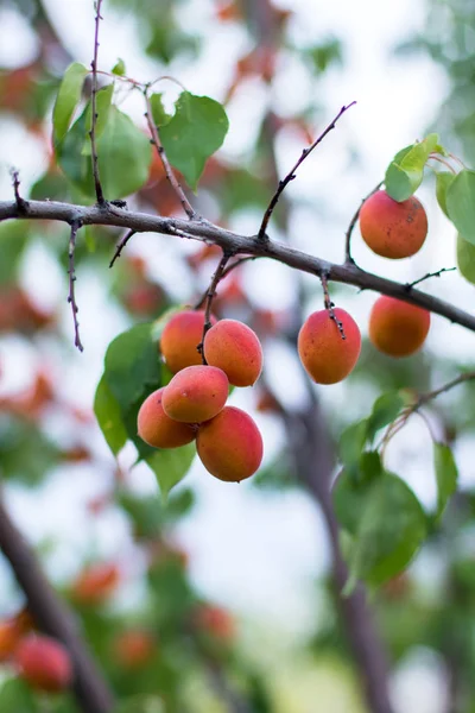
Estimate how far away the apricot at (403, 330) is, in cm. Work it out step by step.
Endpoints: (368, 326), (430, 326)
True span ~ 3.6 cm
Apparent span = 430 - 368 = 62 px
Focal length ~ 2950 px
Distance = focal length * true span / apparent span = 2950 * 3.6 / 62 = 171.3 cm
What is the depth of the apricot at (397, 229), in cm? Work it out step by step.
Endpoints: (384, 190), (384, 257)
True span ~ 3.7 cm
Apparent span = 257 - 190 = 67 px
Distance = focal length * true span / apparent span = 2950 * 3.7 / 67 = 162.9 cm
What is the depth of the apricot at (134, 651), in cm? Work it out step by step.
Endpoints: (113, 648), (154, 648)
True span ~ 4.6 cm
Apparent span = 154 - 113 = 41 px
Distance = focal length * true span / apparent span = 2950 * 4.6 / 41 = 331.0 cm
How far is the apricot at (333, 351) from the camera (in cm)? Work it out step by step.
Endpoints: (332, 307), (332, 384)
True span ~ 4.3 cm
Apparent span = 384 - 307 = 77 px
Distance = focal length * true span / apparent span = 2950 * 4.3 / 77 = 164.7 cm
